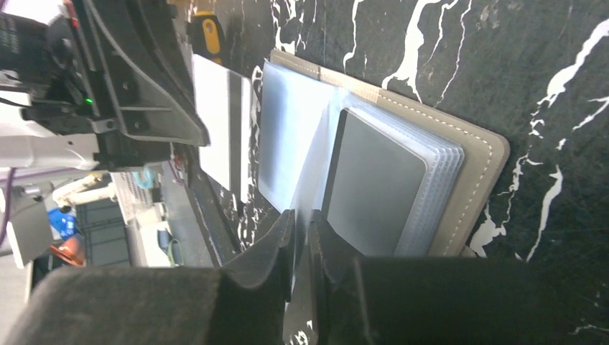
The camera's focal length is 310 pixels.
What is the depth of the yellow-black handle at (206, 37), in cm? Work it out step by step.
Actual size: about 3.2 cm
Endpoints: (189, 39), (223, 36)
Size in the image = sqrt((223 - 189)^2 + (39 - 36)^2) = 34 px
Depth = focal length * actual size / size in the image = 310 * 3.2 / 34 = 29.2 cm
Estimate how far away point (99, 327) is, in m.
0.030
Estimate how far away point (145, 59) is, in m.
0.211
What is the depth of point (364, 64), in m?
0.142
